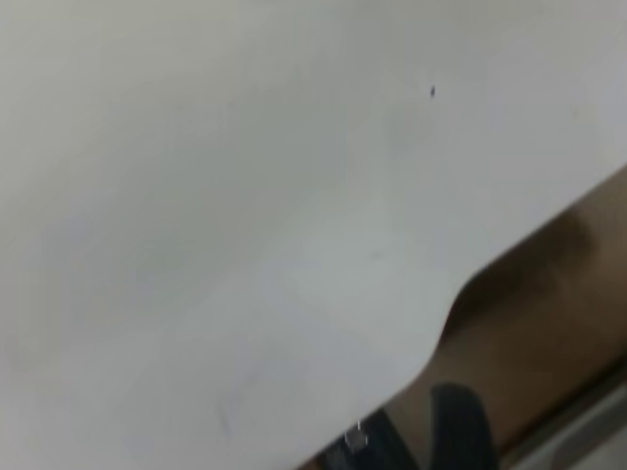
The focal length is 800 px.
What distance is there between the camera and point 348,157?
411 millimetres

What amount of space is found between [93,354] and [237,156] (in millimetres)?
122

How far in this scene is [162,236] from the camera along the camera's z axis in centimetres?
40.6

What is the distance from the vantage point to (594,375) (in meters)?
1.17

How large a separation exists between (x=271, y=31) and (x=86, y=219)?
0.14 metres

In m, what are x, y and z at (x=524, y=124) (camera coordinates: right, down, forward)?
(0.109, -0.057, 0.413)

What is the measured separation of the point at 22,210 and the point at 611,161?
0.983ft

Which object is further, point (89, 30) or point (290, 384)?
point (89, 30)

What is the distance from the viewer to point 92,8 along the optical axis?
43.1 centimetres

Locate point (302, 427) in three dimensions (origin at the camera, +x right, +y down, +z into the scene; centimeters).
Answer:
(-0.5, 9.2, 37.9)

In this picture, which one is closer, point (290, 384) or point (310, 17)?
point (290, 384)

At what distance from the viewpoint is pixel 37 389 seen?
391mm

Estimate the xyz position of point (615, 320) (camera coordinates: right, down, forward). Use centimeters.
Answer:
(44.8, 12.7, 118.1)

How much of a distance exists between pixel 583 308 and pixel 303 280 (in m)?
0.89

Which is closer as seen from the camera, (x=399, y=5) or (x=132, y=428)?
(x=132, y=428)

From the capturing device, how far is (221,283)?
39.9 cm

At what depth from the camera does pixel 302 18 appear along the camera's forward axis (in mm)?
427

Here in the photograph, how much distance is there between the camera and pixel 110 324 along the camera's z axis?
1.301ft

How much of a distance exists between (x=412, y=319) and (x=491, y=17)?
16.6 cm

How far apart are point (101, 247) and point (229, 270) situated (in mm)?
66

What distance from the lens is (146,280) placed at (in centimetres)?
40.1
